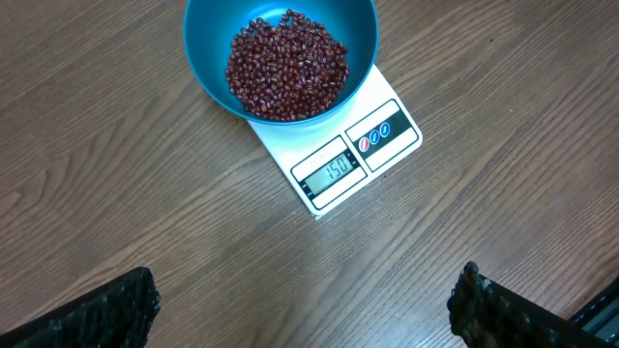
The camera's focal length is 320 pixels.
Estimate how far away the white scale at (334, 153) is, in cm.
35.7
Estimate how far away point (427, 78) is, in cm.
37.8
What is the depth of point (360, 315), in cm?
35.0
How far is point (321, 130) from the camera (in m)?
0.344
